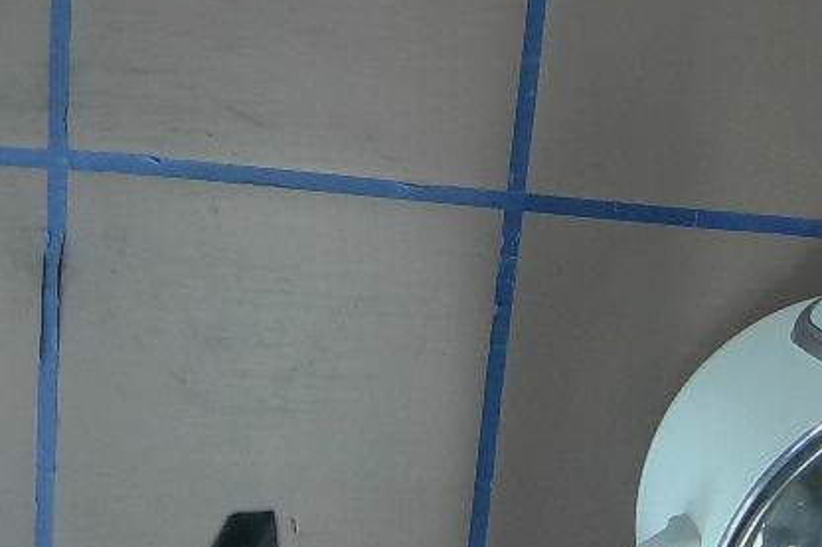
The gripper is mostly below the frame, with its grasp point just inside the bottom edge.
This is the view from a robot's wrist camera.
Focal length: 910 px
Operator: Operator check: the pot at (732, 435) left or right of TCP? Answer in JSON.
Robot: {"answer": "right"}
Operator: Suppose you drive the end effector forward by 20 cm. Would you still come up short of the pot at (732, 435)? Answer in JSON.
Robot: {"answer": true}
